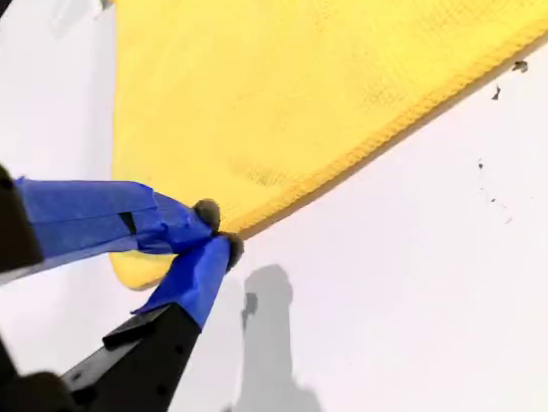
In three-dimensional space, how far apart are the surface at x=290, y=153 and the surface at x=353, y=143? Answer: A straight line from the surface at x=290, y=153 to the surface at x=353, y=143 would be 26 millimetres long.
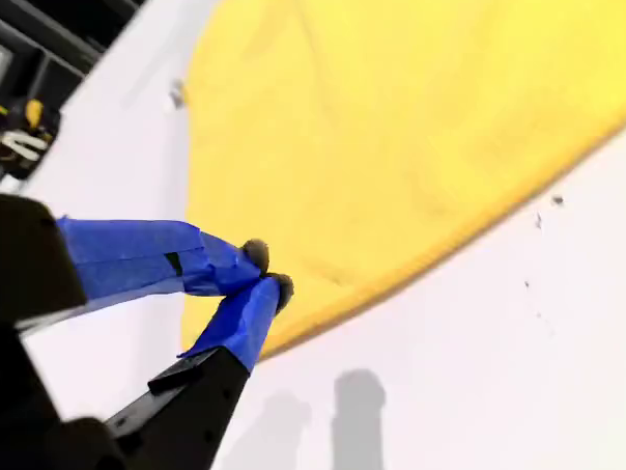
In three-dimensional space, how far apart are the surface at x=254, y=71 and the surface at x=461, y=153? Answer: A straight line from the surface at x=254, y=71 to the surface at x=461, y=153 would be 176 millimetres long.
